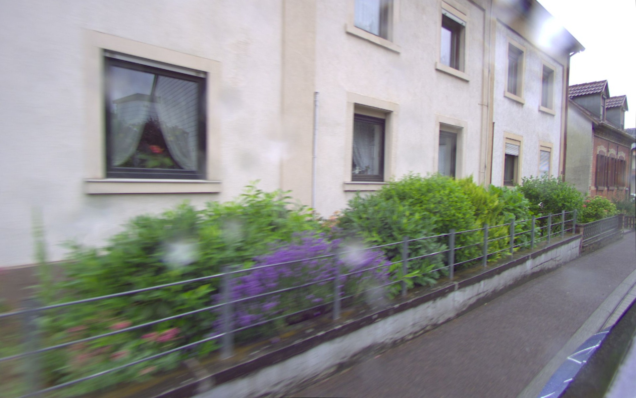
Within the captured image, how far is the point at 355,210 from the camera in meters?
4.24

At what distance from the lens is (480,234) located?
4152mm

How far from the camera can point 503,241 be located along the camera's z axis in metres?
5.16

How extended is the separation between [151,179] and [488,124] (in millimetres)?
8371

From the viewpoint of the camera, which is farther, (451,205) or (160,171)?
(451,205)

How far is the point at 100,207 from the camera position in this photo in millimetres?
3598

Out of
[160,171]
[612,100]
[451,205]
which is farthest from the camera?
[612,100]

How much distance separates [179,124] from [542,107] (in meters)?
11.8

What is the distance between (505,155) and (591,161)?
9.18 metres

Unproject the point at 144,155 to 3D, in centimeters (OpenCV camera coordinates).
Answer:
(-207, -47, 402)

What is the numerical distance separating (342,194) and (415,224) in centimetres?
223

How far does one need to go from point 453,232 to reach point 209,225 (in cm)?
300

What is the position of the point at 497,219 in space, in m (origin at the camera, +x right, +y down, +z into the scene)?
(3.00, 0.38, 5.37)

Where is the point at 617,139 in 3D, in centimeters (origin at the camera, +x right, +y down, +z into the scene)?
(1628, -289, 1763)

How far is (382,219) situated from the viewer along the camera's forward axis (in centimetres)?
383

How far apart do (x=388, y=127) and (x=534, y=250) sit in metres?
3.27

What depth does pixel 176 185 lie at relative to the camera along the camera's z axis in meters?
4.05

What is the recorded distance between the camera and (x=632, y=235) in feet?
38.6

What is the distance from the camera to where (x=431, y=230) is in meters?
4.14

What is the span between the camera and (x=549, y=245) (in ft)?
19.1

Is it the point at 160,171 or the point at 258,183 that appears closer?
the point at 160,171

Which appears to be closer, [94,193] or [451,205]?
[94,193]

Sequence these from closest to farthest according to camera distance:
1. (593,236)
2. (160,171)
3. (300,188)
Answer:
1. (160,171)
2. (300,188)
3. (593,236)
